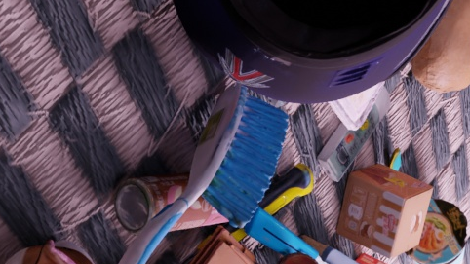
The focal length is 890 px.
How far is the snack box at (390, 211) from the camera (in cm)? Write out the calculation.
Opposite edges: (344, 194), (424, 221)
Real size across the line of sight ≈ 11.8 cm
Size in pixels = sqrt((424 - 344)^2 + (221 - 194)^2) = 84 px
Distance from the camera = focal length * real size / size in pixels = 890 * 11.8 / 84 = 125.0 cm
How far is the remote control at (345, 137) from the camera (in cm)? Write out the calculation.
Opposite edges: (384, 87), (325, 176)
Real size across the line of sight ≈ 13.8 cm
Size in pixels = sqrt((384 - 325)^2 + (176 - 87)^2) = 107 px
Distance from the camera = focal length * real size / size in pixels = 890 * 13.8 / 107 = 114.8 cm
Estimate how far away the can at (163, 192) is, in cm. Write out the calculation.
Opposite edges: (121, 225), (226, 218)
Real size across the line of sight ≈ 10.8 cm
Size in pixels = sqrt((226 - 121)^2 + (225 - 218)^2) = 105 px
Distance from the camera = focal length * real size / size in pixels = 890 * 10.8 / 105 = 91.5 cm
